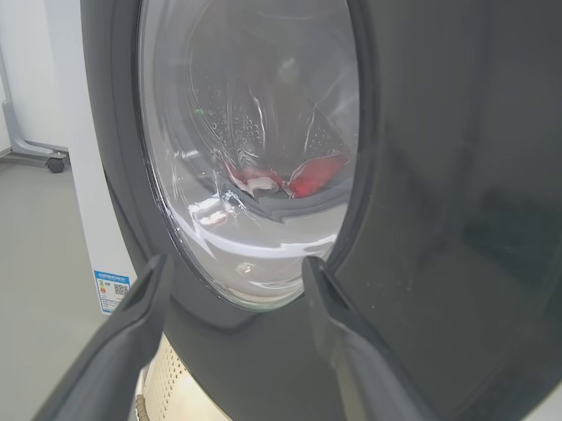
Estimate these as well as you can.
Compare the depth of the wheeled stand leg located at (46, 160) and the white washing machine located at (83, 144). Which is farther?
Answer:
the wheeled stand leg
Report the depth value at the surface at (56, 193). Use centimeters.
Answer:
around 95.1 cm
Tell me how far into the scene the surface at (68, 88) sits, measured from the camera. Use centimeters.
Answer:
around 38.7 cm
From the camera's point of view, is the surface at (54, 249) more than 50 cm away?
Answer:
yep
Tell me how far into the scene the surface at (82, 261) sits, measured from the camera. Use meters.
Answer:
around 0.720 m
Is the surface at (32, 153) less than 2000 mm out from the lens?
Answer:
yep
